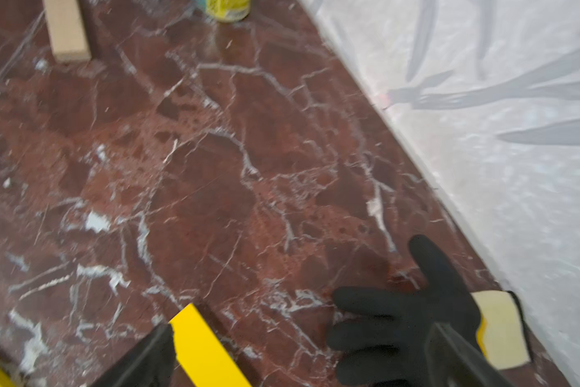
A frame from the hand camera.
- Along the approach direction, how far must the gripper still advance to reach the black glove? Reply in plain English.
- The along-axis distance from the fingertips to the black glove works out to 5 inches.
- Work out where to send the fingers, relative to themselves, to reach the yellow block. Reply in plain English.
- The hand-frame displacement from the fingertips to the yellow block is 3 inches to the left, 6 inches down and 3 inches forward.
- From the jaws, how far left or right is the black glove? Reply in plain English.
- In the left-right direction, the black glove is displaced from the claw by 4 inches to the right.
- What's the vertical misalignment between the gripper heading and the black glove, seen in the wrist cam? Reply in plain English.
- In the end effector frame, the vertical misalignment between the approach axis and the black glove is 7 inches down.
